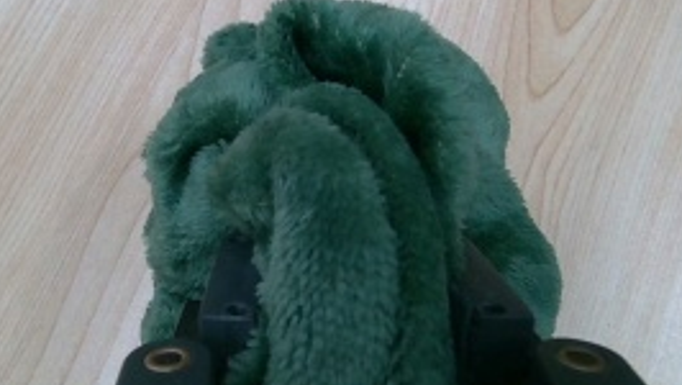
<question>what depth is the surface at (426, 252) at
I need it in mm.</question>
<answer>It's about 75 mm away.</answer>
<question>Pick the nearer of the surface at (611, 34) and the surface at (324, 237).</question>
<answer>the surface at (324, 237)</answer>
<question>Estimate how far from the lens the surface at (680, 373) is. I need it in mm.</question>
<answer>187 mm, roughly.</answer>
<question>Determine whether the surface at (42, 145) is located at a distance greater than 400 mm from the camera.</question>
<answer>nope</answer>
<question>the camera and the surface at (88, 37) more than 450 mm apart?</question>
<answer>nope</answer>
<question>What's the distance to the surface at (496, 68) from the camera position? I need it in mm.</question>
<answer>Its depth is about 213 mm.</answer>
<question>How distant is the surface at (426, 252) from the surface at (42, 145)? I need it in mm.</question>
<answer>About 175 mm.</answer>
